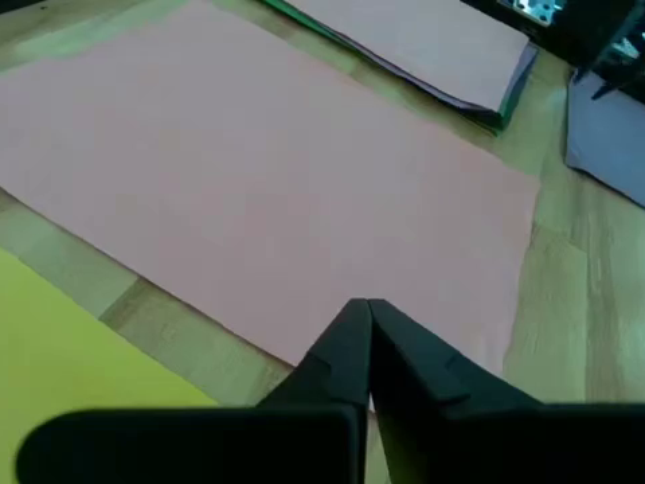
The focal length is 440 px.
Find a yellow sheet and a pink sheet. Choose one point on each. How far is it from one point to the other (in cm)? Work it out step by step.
Yellow sheet: at (12, 360), depth ≈ 15.5 cm
Pink sheet: at (260, 186), depth ≈ 24.3 cm
Difference across the image ≈ 10.6 cm
Depth difference = 24.3 − 15.5 = 8.8 cm
Distance = √(difference across the image² + depth difference²) = √(10.6² + 8.8²) = 13.8 cm
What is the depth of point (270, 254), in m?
0.219
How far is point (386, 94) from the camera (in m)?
0.346
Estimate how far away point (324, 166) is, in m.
0.270
